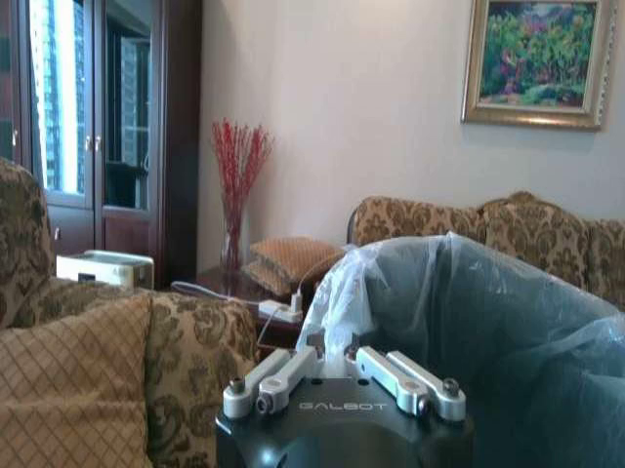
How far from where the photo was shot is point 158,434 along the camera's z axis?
29.09 inches

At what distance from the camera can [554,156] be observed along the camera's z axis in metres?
1.919

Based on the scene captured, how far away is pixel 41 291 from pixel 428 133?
1.968 meters

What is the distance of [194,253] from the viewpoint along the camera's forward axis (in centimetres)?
224.3

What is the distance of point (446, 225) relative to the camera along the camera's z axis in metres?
1.664

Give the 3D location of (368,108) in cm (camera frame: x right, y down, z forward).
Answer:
(34.0, -61.6, 205.7)

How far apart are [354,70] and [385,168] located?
1.697 feet

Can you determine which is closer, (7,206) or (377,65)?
(7,206)

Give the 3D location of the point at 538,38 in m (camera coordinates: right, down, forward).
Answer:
(1.327, -0.879, 1.874)

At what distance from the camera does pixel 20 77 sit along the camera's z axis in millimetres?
1977

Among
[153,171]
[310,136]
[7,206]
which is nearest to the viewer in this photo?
[7,206]

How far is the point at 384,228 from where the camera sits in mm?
1772

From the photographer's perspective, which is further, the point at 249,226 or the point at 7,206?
the point at 249,226

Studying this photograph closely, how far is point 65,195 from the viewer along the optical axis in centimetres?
197.1

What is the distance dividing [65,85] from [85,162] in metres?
0.395

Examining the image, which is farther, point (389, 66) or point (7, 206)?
point (389, 66)

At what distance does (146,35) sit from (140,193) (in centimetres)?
69.2

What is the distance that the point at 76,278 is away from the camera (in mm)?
1550

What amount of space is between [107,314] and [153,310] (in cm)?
10.6

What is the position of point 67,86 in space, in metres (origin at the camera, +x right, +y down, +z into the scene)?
(-1.553, -0.696, 1.964)

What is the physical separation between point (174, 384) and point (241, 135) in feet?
5.243

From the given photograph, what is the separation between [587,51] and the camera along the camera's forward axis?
6.040ft

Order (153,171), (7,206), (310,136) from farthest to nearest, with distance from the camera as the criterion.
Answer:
1. (310,136)
2. (153,171)
3. (7,206)
